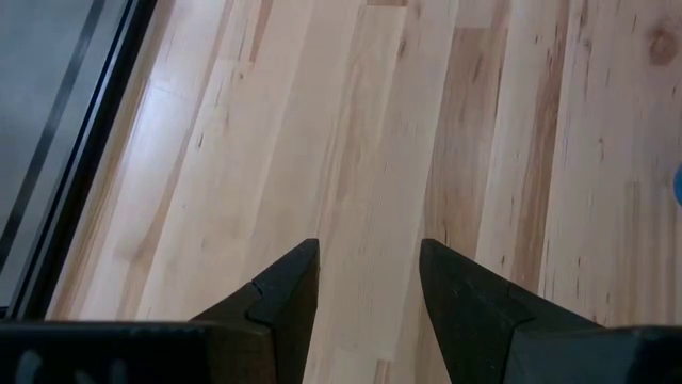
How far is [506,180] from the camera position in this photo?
10.25 inches

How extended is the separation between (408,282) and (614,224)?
149 mm

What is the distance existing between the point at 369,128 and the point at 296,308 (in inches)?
9.35

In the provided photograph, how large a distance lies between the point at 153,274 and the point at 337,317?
0.169 meters

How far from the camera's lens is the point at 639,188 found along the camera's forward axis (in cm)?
24.0

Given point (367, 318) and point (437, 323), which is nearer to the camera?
point (437, 323)

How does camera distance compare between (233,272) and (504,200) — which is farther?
(233,272)

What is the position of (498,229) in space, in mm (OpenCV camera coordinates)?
(114, 26, 254)

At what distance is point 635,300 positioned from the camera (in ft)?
0.744

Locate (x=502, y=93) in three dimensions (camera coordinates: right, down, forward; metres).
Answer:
(0.128, -0.082, 0.275)

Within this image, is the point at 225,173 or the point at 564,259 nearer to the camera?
the point at 564,259

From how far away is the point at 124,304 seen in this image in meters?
0.303

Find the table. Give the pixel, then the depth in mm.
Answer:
(362, 128), 293 mm

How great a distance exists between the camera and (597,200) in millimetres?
245

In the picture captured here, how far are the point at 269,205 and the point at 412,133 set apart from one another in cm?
13.5

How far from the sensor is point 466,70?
0.286 m

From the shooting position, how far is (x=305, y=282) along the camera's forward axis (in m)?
0.078

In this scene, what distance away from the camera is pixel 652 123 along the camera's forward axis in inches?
9.76
